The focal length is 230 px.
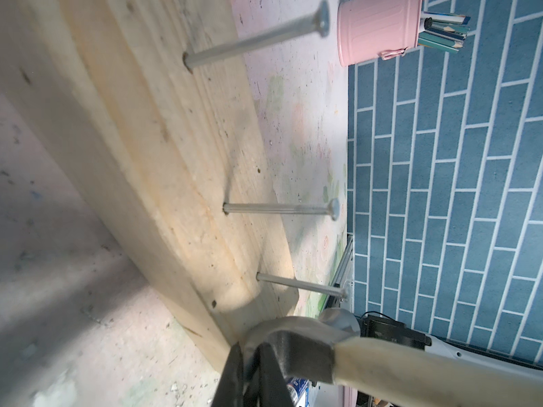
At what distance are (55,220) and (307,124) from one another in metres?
0.282

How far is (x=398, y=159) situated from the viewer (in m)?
0.596

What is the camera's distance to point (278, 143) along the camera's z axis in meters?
0.234

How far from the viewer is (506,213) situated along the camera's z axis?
1.758 feet

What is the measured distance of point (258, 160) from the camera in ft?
0.401

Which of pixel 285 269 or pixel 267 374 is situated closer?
pixel 267 374

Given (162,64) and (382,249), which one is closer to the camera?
(162,64)

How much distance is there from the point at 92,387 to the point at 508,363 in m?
0.919

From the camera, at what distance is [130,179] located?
6.2cm

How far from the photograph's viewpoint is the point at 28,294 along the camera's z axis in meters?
0.068

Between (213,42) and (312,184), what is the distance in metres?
0.266

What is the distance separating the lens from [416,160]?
0.581m

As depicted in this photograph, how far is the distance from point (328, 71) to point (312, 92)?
0.288 ft

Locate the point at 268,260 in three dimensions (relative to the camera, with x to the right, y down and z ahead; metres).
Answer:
(-0.002, 0.032, 0.136)

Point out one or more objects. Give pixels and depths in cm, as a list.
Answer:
- block (161, 158): 7.0 cm

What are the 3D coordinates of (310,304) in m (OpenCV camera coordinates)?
(0.060, 0.151, 0.362)

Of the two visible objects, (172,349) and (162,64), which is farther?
(172,349)

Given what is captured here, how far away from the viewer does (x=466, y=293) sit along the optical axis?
2.023 feet
